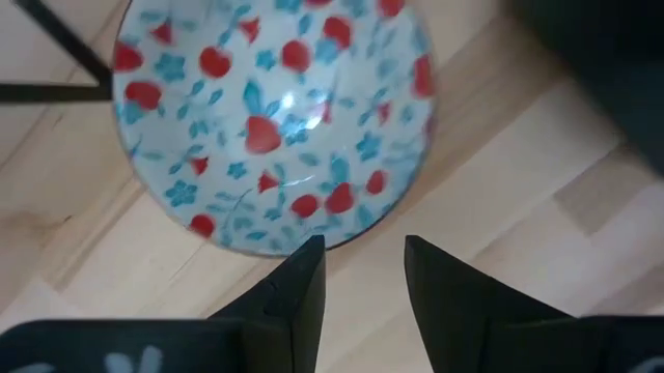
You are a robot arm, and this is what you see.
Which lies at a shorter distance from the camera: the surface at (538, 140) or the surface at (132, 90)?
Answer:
The surface at (132, 90).
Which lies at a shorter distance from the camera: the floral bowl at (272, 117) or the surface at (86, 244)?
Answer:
The floral bowl at (272, 117).
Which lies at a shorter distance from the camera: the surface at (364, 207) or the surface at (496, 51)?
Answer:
The surface at (364, 207).
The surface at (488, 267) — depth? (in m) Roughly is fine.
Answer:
0.19 m.
